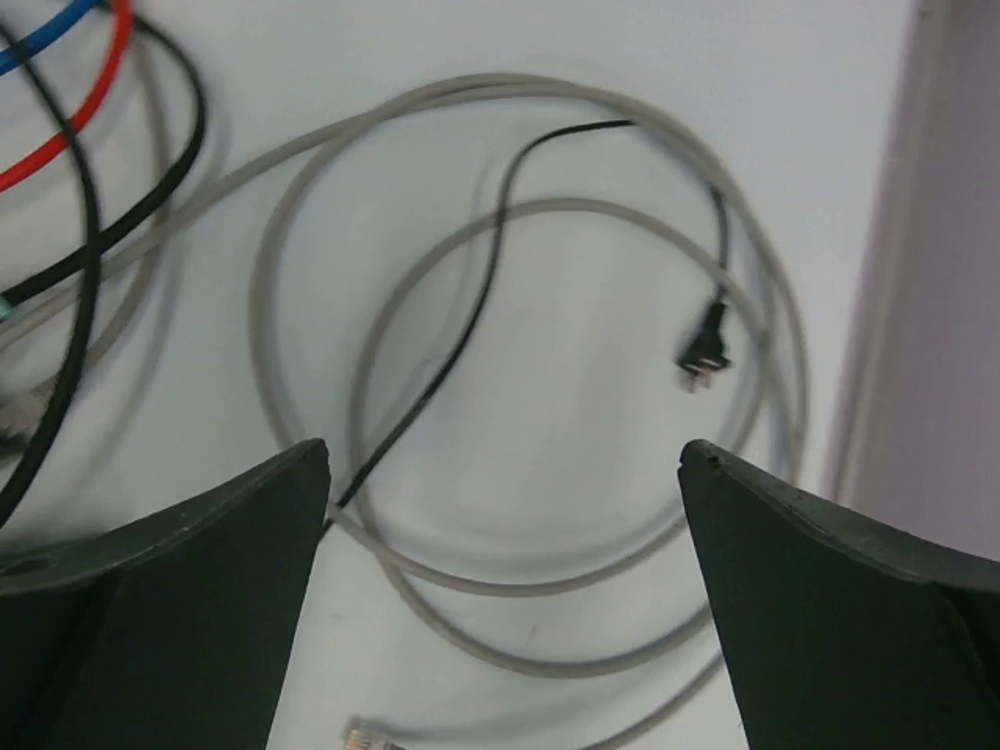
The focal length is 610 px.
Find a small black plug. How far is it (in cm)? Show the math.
Position in the image: (703, 358)
Opposite edges: (693, 338), (727, 358)
Span in the image = sqrt((727 - 693)^2 + (358 - 338)^2) = 39 px
Physical span: about 2.2 cm
Depth = focal length * physical span / span in the image = 610 * 2.2 / 39 = 34.4 cm
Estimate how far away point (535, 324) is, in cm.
33.4
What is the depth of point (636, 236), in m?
0.351
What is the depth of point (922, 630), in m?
0.062
